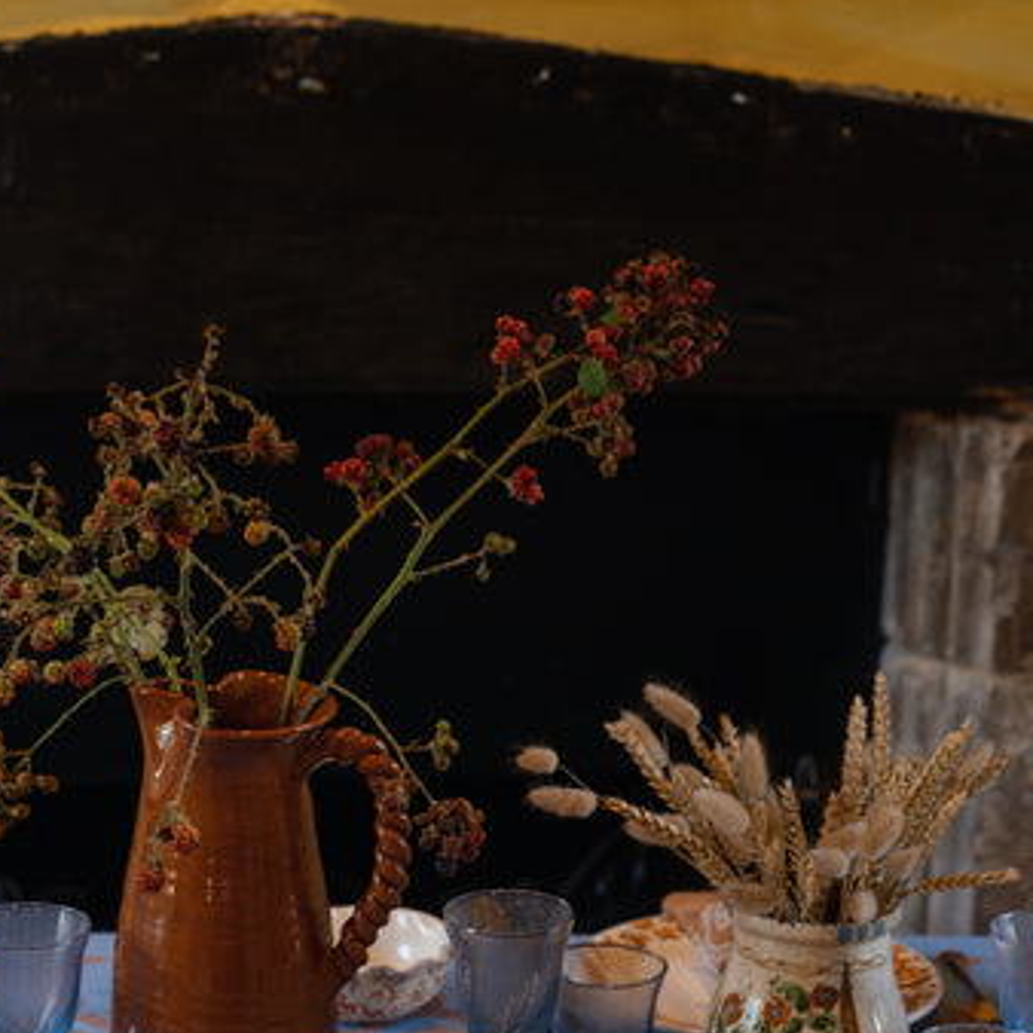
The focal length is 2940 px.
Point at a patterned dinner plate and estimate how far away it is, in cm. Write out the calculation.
Location: (704, 976)
Edge pixels: (585, 939), (939, 988)
Apparent span = √((939 - 585)² + (988 - 939)²) = 357 px
Actual span ≈ 23.9 cm
Depth = focal length × actual span / apparent span = 2940 × 23.9 / 357 = 196.8 cm
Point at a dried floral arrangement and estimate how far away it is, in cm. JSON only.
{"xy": [218, 530], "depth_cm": 163.0}
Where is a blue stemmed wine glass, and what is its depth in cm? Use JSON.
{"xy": [25, 1016], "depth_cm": 173.5}
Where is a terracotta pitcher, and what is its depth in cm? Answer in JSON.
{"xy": [239, 918], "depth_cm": 170.5}
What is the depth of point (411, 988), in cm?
195.5
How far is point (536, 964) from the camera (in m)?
1.743
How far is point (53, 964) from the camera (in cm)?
172.8
